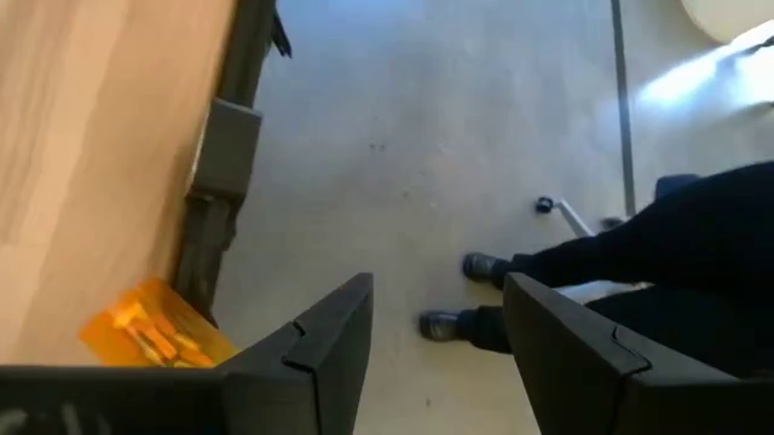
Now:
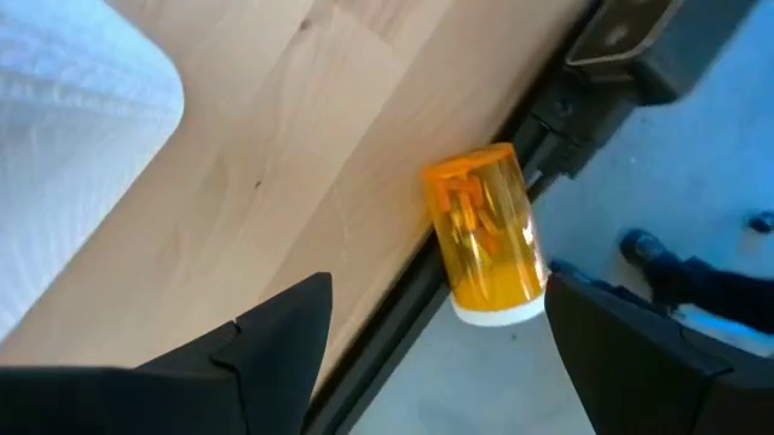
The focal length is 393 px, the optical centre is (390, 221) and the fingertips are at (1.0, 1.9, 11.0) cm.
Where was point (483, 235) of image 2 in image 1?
[190, 353]
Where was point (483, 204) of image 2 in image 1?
[175, 330]
